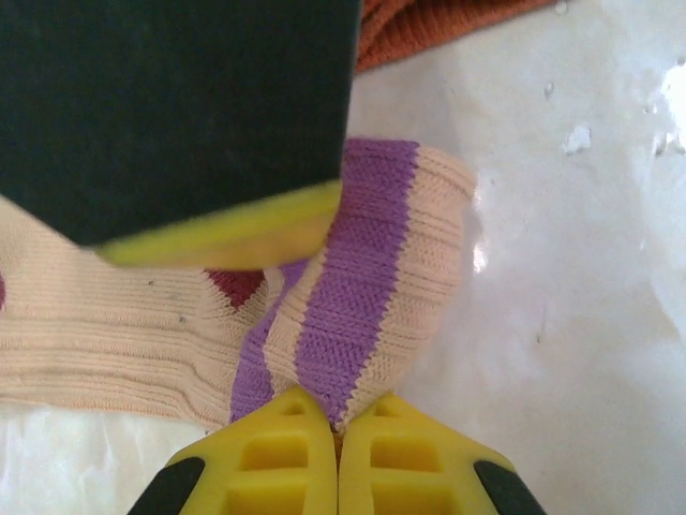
In terms of distance to the camera, between the cuff at (364,268) and pixel (199,415) the larger belongs to pixel (199,415).
Pixel (127,366) has a depth from the camera of 13.7 centimeters.
From the lens, pixel (21,416) is about 16.5 centimeters away.
Along the camera's viewing axis, pixel (405,64) is 12.5 centimeters out.
In camera coordinates, pixel (374,367) has a depth of 7.8 centimeters.
The vector from the cuff at (364,268) to pixel (374,367) has a length of 1.8 centimeters.
distance from pixel (127,366) to pixel (218,365) is roughly 3.6 centimeters
